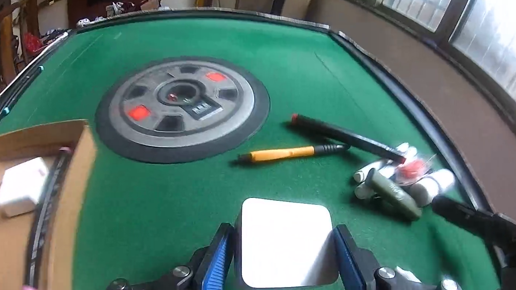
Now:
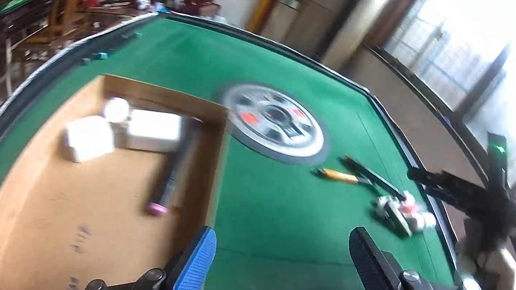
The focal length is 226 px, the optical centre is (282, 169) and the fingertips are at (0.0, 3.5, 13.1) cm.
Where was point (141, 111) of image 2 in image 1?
[11, 169]
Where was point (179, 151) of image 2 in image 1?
[40, 204]
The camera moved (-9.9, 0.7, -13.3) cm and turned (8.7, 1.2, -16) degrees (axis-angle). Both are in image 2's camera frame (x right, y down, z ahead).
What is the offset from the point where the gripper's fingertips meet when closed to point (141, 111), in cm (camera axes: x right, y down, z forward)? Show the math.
In image 1: (11, 169)
Lens distortion: too large to triangulate
Depth by eye ≈ 22.4 cm
Right of the camera ≈ -16.7 cm
Down from the camera ≈ -6.9 cm
From the fingertips = (right, down, depth) - fingertips = (-16.7, -6.9, 22.4) - (0.0, 3.5, 13.1) = (-16.7, -10.4, 9.3) cm
Between the fingers? no
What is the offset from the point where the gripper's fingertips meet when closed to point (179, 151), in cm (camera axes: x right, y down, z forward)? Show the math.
In image 1: (40, 204)
Lens distortion: too large to triangulate
Depth by eye ≈ 23.4 cm
Right of the camera ≈ -11.5 cm
Down from the camera ≈ -2.1 cm
From the fingertips = (right, down, depth) - fingertips = (-11.5, -2.1, 23.4) - (0.0, 3.5, 13.1) = (-11.5, -5.6, 10.3) cm
Between the fingers? no
